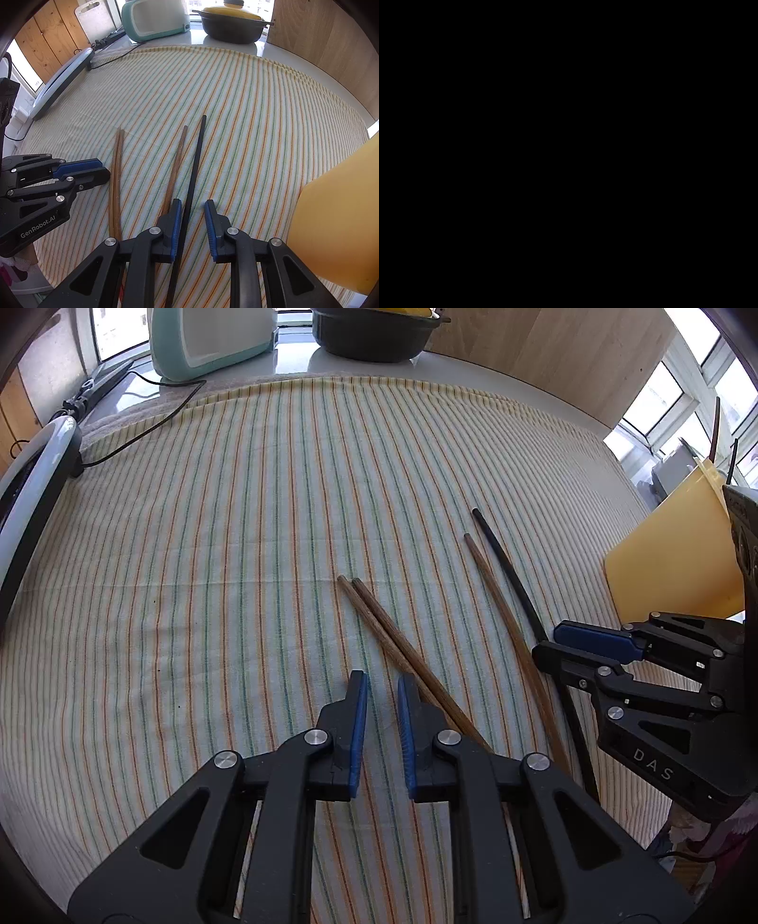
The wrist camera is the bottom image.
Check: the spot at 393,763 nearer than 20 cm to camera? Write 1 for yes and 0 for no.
1
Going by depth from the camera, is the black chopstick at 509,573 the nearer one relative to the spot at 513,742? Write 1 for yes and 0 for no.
0
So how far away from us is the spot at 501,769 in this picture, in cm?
Roughly 7.0 cm from the viewpoint.
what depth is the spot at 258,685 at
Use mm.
That's 117 mm.
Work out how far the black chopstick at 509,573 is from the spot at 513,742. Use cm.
Roughly 9.9 cm.
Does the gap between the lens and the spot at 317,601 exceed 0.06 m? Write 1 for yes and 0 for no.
1
